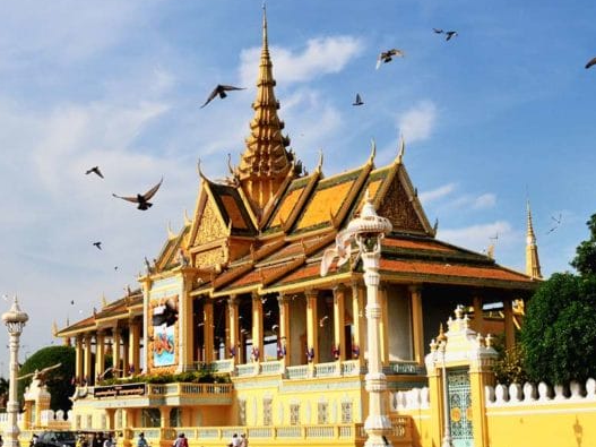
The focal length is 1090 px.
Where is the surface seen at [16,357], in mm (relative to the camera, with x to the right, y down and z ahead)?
(-7374, 3506, 28462)

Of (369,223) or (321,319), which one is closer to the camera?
(369,223)

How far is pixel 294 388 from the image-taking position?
44653 mm

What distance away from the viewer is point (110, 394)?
170ft

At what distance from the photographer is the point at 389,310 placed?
151 ft

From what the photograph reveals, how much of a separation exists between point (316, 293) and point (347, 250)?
22.3m

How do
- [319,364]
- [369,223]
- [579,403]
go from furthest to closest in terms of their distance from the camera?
[319,364] > [579,403] > [369,223]

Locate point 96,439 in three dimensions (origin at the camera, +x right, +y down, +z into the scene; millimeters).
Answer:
(-6995, 7498, 38086)

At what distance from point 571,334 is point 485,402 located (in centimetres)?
647

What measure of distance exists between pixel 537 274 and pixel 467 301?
2538 cm

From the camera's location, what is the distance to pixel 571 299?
1510 inches

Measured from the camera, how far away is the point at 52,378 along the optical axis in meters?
77.7

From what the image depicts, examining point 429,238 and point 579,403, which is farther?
point 429,238

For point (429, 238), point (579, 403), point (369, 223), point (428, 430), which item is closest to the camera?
point (369, 223)

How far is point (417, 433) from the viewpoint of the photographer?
36.1 meters

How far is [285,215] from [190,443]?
16741 millimetres

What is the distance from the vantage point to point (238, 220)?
58.7 meters

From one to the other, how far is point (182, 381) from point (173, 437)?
287 cm

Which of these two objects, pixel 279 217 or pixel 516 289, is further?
pixel 279 217

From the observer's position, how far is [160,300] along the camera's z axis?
55049mm

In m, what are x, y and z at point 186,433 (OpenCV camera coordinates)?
(-4.50, 8.42, 44.20)

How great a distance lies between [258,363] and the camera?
4754 cm

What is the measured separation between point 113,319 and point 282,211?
12235 mm
